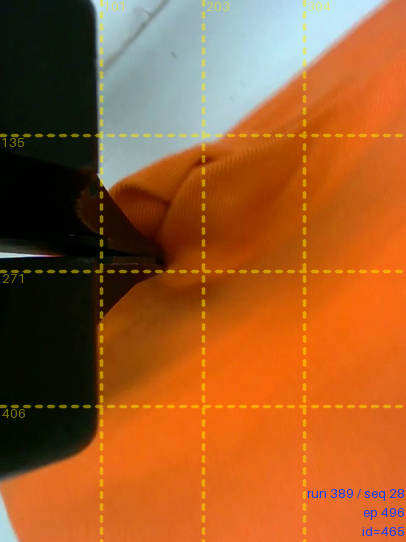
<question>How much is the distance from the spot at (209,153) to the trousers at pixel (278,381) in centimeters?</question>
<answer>Roughly 9.9 centimetres</answer>
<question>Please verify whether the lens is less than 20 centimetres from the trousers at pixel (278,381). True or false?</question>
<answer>True</answer>
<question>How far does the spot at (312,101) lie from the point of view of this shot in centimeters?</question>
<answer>Roughly 13.9 centimetres</answer>
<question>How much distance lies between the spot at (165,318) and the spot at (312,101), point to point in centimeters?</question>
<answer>Roughly 11.2 centimetres</answer>
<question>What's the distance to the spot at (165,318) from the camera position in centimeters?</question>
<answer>Roughly 15.0 centimetres</answer>
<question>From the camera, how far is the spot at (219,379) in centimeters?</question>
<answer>Roughly 14.2 centimetres</answer>
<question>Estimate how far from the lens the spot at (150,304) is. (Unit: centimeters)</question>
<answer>Roughly 15.3 centimetres</answer>
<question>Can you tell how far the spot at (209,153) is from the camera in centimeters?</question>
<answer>Roughly 14.0 centimetres</answer>
